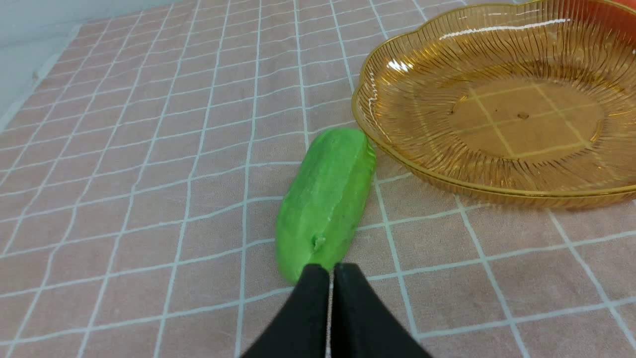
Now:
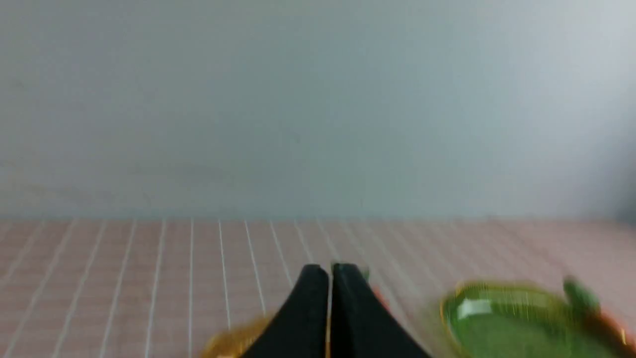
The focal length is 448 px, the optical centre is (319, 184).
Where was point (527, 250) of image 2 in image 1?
out of view
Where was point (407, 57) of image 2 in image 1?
out of view
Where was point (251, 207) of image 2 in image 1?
out of view
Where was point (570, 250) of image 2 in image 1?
out of view
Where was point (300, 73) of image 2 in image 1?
out of view
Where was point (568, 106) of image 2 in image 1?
out of view
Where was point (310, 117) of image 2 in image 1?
out of view
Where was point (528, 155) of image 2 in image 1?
out of view
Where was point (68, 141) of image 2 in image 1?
out of view
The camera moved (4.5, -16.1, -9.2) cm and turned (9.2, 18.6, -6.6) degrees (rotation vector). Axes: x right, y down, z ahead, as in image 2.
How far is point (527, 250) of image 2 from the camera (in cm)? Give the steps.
In image 1: out of view, so can't triangulate
Depth: about 60.8 cm
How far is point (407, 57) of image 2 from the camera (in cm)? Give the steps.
In image 1: out of view, so can't triangulate
Depth: about 54.9 cm
